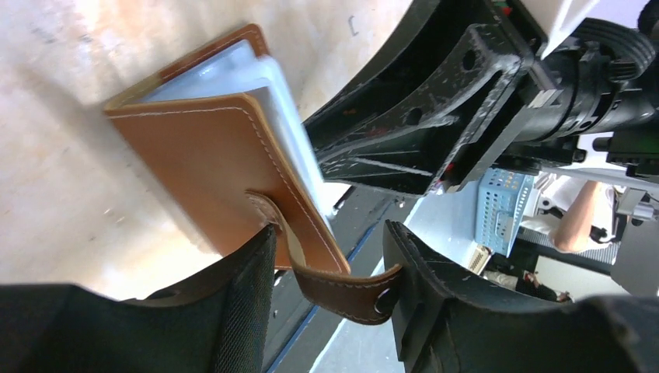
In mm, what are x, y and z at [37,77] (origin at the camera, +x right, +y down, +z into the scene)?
(-100, -37, 112)

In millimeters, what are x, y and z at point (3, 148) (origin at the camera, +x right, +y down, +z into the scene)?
(-108, -13, 109)

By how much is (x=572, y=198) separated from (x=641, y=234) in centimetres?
45.1

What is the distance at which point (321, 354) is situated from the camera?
316mm

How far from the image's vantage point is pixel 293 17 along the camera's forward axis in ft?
0.651

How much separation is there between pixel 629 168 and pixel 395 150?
17.2cm

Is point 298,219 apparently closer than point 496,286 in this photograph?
No

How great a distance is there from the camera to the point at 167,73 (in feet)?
0.479

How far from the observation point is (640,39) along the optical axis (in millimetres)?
159

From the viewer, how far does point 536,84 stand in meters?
0.126

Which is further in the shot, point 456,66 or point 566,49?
point 566,49

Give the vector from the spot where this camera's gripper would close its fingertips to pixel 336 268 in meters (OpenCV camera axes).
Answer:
(0.001, 0.017, 0.002)

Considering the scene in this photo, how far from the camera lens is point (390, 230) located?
135 millimetres

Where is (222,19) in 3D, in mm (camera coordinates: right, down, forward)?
(-54, -81, 161)

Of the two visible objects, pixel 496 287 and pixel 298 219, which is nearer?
pixel 496 287

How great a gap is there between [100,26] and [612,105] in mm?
231

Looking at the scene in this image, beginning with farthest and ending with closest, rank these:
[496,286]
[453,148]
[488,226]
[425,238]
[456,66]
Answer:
[488,226], [425,238], [453,148], [456,66], [496,286]

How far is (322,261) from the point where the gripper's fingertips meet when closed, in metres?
0.015

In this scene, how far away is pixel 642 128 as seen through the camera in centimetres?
19.1

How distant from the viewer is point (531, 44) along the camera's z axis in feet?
0.426

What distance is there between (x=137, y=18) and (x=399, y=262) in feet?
0.450

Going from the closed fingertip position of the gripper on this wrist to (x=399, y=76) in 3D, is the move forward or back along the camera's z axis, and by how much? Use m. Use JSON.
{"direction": "forward", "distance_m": 0.024}

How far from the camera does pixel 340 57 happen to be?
0.803 ft

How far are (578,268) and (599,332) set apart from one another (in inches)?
211.39

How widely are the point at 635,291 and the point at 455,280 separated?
3.600 ft

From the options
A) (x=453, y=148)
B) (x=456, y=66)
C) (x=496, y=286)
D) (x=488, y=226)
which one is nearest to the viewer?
(x=496, y=286)

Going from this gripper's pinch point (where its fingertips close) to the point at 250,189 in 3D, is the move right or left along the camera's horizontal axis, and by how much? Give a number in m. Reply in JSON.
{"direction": "left", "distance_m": 0.033}
